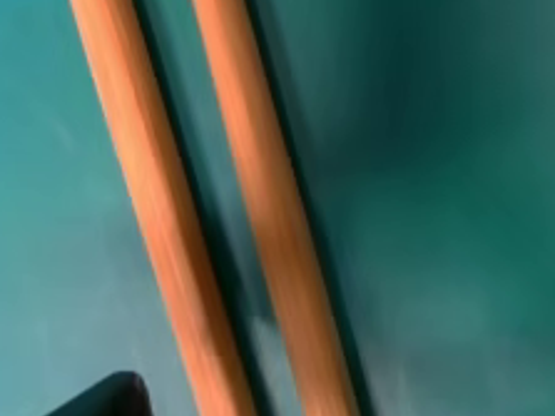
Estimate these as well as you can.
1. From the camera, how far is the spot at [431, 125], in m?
It's about 0.110 m away.
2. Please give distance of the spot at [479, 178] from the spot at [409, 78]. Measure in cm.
Estimated: 1.7 cm.
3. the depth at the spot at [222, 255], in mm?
The camera is 122 mm from the spot at [222, 255].
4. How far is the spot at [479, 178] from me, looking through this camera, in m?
It's 0.110 m away.
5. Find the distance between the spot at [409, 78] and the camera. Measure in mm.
About 109 mm.
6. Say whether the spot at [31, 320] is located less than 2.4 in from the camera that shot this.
no
